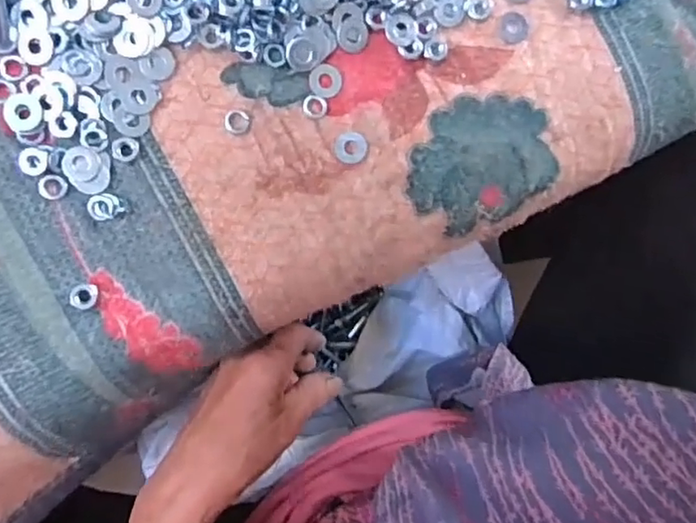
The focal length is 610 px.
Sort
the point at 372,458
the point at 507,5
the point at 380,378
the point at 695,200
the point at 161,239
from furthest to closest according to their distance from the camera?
the point at 380,378 > the point at 695,200 > the point at 372,458 > the point at 507,5 > the point at 161,239

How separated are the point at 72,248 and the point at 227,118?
0.109 meters

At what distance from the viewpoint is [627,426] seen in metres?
0.243

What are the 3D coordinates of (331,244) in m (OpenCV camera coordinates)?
(-0.010, -0.010, 0.349)

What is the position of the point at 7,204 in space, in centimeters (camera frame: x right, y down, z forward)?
(-17.6, -3.0, 31.5)

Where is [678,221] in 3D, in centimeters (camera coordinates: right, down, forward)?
(25.9, -3.1, 47.6)

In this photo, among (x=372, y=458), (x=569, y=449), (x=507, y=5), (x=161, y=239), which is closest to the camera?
(x=569, y=449)

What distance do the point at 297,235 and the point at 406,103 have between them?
0.335ft

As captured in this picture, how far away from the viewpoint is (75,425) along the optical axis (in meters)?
0.336

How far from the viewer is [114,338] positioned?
324mm

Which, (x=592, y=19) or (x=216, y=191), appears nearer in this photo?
(x=216, y=191)

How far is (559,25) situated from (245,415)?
0.301 metres

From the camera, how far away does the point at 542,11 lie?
36.9cm

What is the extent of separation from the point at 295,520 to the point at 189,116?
254 mm

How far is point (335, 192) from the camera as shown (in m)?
0.351

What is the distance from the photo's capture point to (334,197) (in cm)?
35.1

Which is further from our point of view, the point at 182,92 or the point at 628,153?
the point at 628,153

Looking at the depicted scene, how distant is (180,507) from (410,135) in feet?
0.811

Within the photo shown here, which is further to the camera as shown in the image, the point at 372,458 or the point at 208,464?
the point at 372,458

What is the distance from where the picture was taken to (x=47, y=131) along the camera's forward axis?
31.8 centimetres

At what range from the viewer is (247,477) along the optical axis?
35.2cm

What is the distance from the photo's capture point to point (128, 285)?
32.7 cm

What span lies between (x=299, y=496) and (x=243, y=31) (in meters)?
0.288
